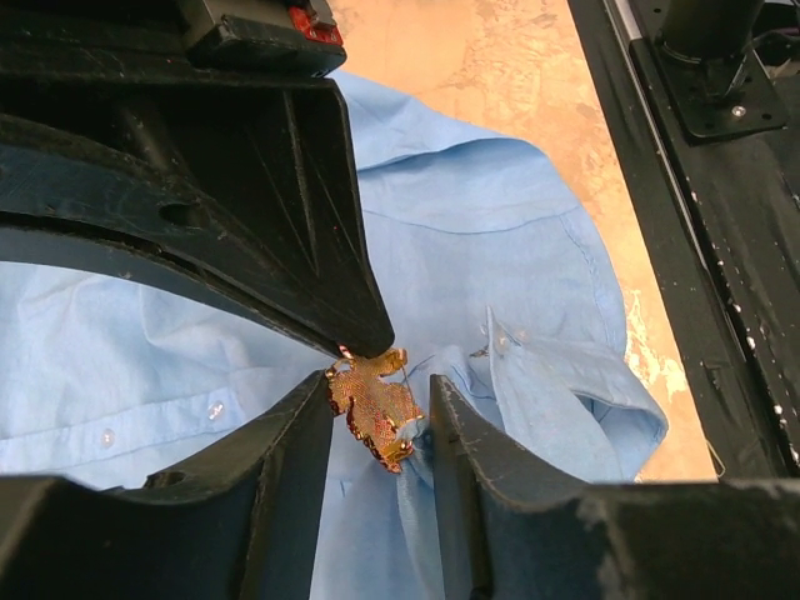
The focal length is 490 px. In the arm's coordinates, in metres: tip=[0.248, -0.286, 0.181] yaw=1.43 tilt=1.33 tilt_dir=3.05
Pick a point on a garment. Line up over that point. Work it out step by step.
Garment: pixel (126, 375)
Where the gripper would land: (381, 384)
Error right in the image ≈ -0.232 m
Error up in the image ≈ 0.073 m
Image right, in the arm's axes = (cos(yaw), sin(yaw)) = (cos(1.43), sin(1.43)) = (0.140, 0.990)
Image up, in the arm's axes = (-sin(yaw), cos(yaw)) = (-0.990, 0.140)
Move = error right × image right + error up × image up = -0.232 × (0.140, 0.990) + 0.073 × (-0.990, 0.140) = (-0.105, -0.219) m
Goal = tip + move = (0.248, -0.286) + (-0.105, -0.219) = (0.143, -0.505) m
Length of the move = √((-0.105)² + (-0.219)²) = 0.243 m
Lined up already (within 0.02 m)? 0.243 ≥ 0.02, so no
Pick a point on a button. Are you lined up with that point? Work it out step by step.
Button: pixel (218, 406)
Where the gripper would land: (381, 384)
Error right in the image ≈ -0.157 m
Error up in the image ≈ 0.047 m, after correcting for the viewing angle (in raw pixels, the point is below the landing spot)
Image right, in the arm's axes = (cos(yaw), sin(yaw)) = (cos(1.43), sin(1.43)) = (0.140, 0.990)
Image up, in the arm's axes = (-sin(yaw), cos(yaw)) = (-0.990, 0.140)
Move = error right × image right + error up × image up = -0.157 × (0.140, 0.990) + 0.047 × (-0.990, 0.140) = (-0.069, -0.149) m
Goal = tip + move = (0.248, -0.286) + (-0.069, -0.149) = (0.179, -0.435) m
Length of the move = √((-0.069)² + (-0.149)²) = 0.164 m
Lined up (within 0.02 m)? 0.164 ≥ 0.02, so no
